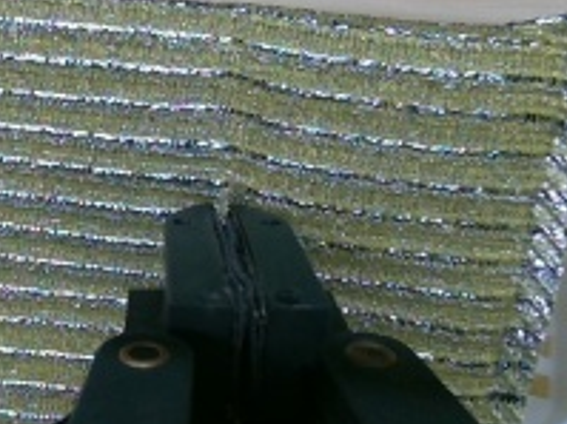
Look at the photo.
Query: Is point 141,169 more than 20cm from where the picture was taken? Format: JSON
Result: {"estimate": false}
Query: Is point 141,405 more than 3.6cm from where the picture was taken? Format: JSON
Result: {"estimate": true}
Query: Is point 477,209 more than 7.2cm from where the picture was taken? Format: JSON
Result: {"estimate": true}
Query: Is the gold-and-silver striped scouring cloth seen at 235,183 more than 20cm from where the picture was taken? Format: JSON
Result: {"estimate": false}
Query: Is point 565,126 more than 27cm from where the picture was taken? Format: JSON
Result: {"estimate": false}
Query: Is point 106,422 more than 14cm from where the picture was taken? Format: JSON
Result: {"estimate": false}
